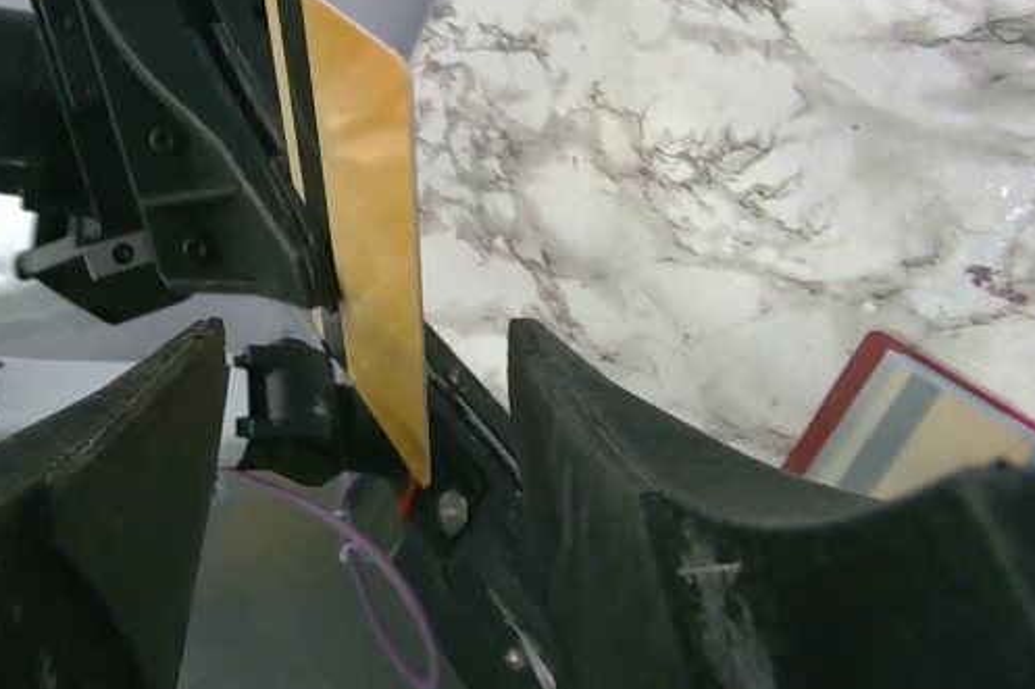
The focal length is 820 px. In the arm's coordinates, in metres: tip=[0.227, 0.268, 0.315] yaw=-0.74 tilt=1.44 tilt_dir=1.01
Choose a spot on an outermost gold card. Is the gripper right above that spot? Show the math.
Outermost gold card: at (344, 88)
Where the gripper would land: (363, 335)
Offset right in the image: about 0.033 m (as if seen from straight overhead; perspective puts the point's pixel left of the landing spot)
Offset up in the image: about 0.023 m
Image right, in the arm's axes = (cos(yaw), sin(yaw)) = (cos(-0.74), sin(-0.74)) = (0.738, -0.674)
Image up, in the arm's axes = (-sin(yaw), cos(yaw)) = (0.674, 0.738)
Move = offset right * image right + offset up * image up = 0.033 * (0.738, -0.674) + 0.023 * (0.674, 0.738) = (0.040, -0.005) m
Goal = tip + move = (0.227, 0.268) + (0.040, -0.005) = (0.267, 0.263) m
Distance to move = sqrt(0.040^2 + (-0.005)^2) = 0.040 m
Lined up (within 0.02 m)? 0.040 >= 0.02, so no
